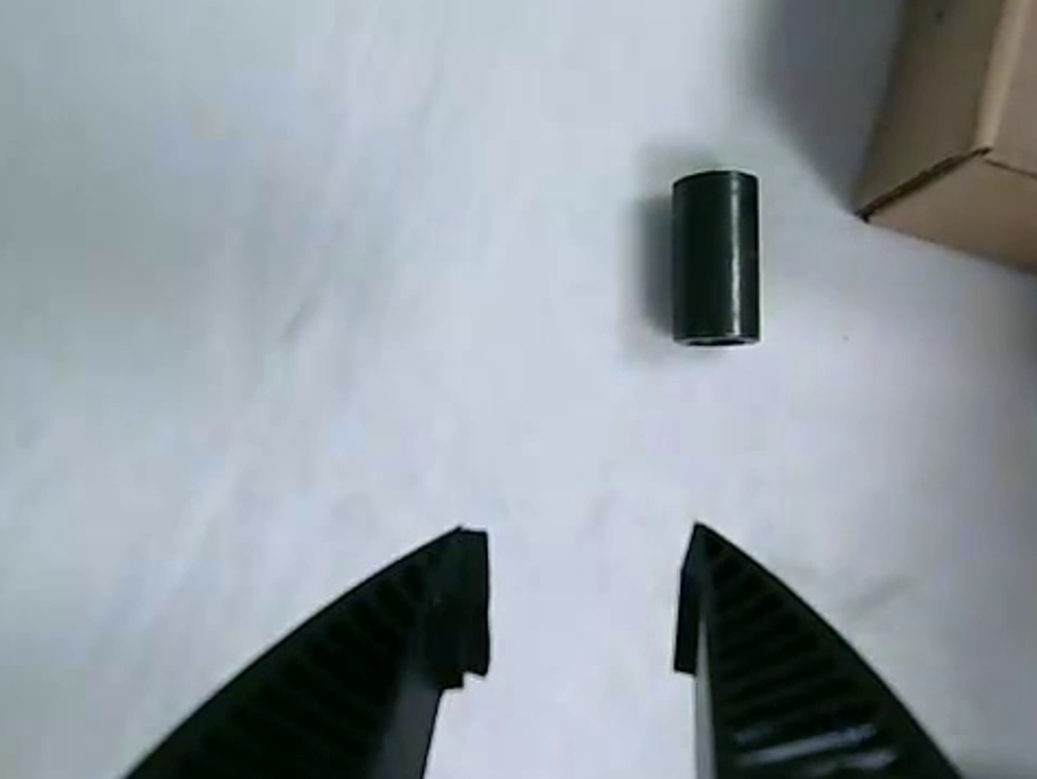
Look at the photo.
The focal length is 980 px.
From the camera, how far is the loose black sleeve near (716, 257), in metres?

0.211m

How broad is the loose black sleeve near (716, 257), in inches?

0.7in

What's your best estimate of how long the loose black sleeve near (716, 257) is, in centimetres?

3.7cm

